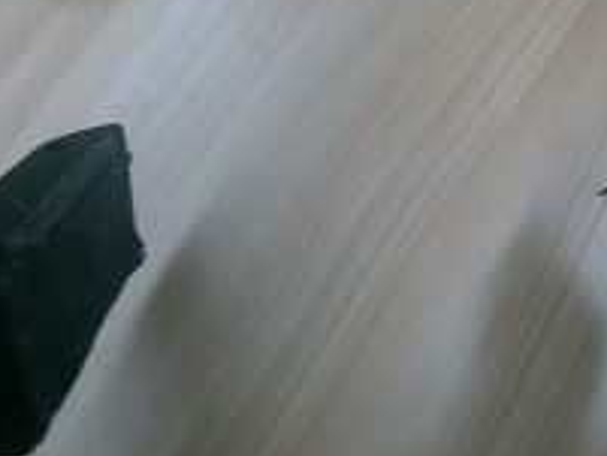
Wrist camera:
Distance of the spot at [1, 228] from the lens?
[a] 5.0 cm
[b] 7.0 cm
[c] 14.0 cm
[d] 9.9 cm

b

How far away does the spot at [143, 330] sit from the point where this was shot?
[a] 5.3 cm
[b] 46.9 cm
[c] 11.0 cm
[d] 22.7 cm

c

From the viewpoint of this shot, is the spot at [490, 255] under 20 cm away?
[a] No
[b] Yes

b

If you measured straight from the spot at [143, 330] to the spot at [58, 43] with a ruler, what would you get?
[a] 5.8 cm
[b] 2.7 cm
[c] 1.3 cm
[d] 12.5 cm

a

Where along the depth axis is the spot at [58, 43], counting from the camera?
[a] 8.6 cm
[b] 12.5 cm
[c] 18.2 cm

b

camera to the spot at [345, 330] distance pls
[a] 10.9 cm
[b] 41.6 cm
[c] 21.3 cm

a

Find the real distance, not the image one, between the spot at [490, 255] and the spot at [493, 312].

1.0 cm.

